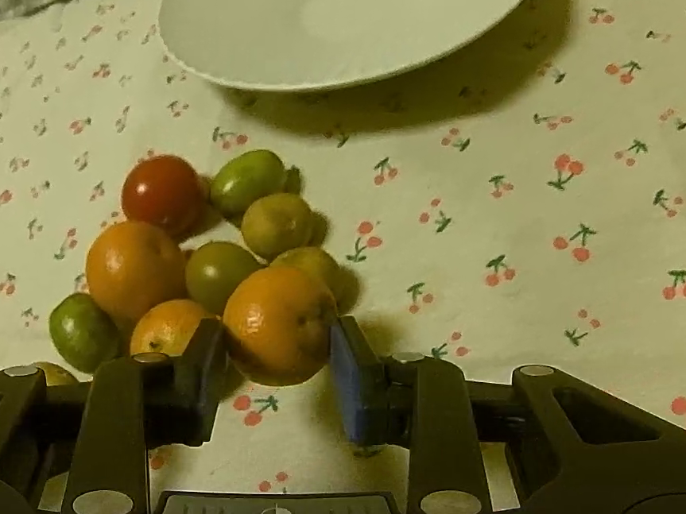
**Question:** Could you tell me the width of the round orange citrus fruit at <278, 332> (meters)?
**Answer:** Maybe 0.026 meters.

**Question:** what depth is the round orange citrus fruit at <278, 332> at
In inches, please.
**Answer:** Around 5.3 inches.

